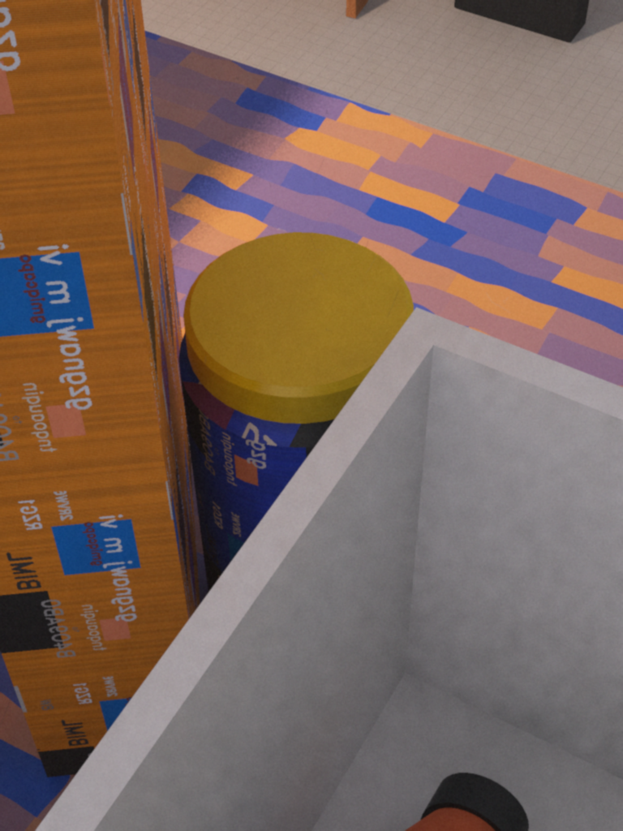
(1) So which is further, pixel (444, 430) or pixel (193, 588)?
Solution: Pixel (193, 588)
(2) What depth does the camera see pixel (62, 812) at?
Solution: 25.8 cm
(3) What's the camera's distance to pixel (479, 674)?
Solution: 43.9 cm
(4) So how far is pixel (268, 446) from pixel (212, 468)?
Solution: 3.1 cm
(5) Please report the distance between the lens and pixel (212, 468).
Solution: 39.6 cm
